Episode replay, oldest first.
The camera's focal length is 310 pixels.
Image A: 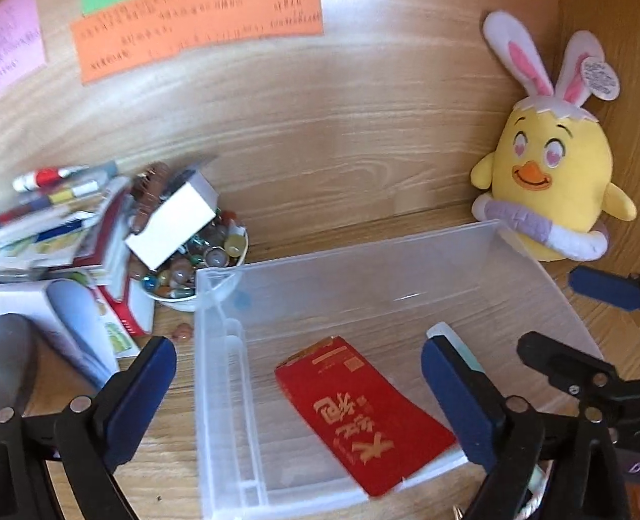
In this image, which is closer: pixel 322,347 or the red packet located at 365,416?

the red packet located at 365,416

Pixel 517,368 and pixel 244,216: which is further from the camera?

pixel 244,216

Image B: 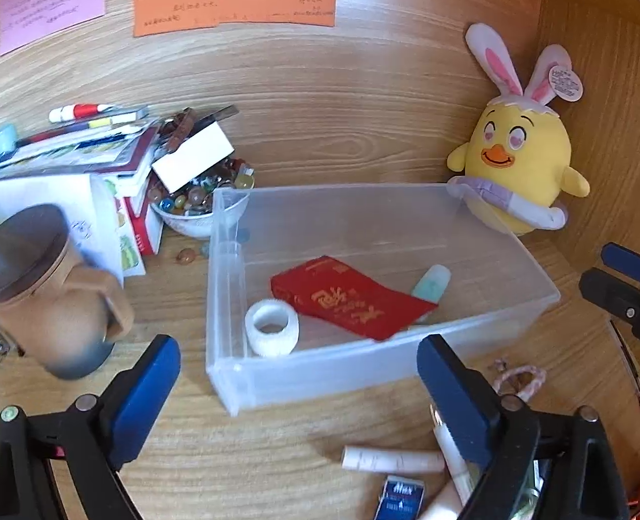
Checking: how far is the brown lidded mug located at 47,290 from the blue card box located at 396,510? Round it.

25 cm

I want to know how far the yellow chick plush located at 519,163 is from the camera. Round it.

29 cm

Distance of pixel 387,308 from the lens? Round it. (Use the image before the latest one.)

27 cm

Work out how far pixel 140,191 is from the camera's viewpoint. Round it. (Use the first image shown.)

23 cm

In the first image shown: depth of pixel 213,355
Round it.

18 cm

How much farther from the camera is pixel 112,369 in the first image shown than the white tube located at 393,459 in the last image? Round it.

4 cm

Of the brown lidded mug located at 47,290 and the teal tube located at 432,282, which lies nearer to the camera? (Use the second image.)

the brown lidded mug

